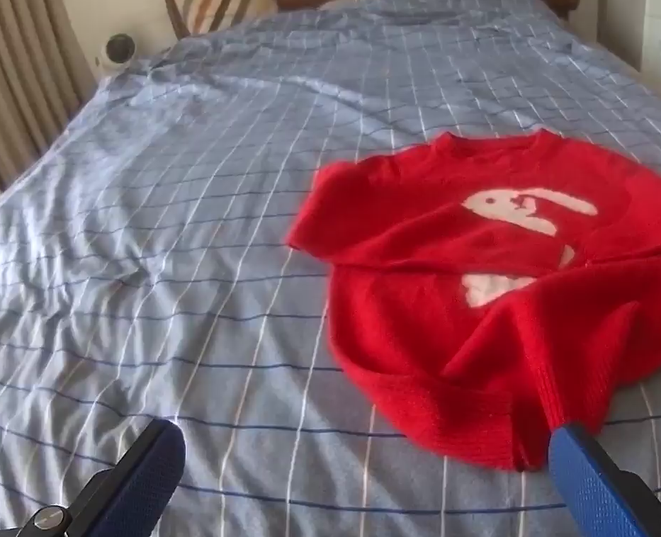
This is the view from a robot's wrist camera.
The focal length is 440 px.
Prompt: farther from camera: the surface at (526, 416) than the surface at (134, 411)? Return a boolean.
Response: False

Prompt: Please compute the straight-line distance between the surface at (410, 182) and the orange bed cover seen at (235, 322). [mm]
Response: I don't see an orange bed cover.

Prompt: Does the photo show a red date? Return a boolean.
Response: False

Prompt: Let me know the depth of the small red knitted sweater seen at (512, 297). [mm]
Response: 277 mm.

Prompt: Find the depth of the surface at (195, 168). [mm]
Response: 611 mm, roughly.

Prompt: At which pixel can you see a blue checked bed cover, and how far away, in mm?
Response: (122, 283), 441 mm

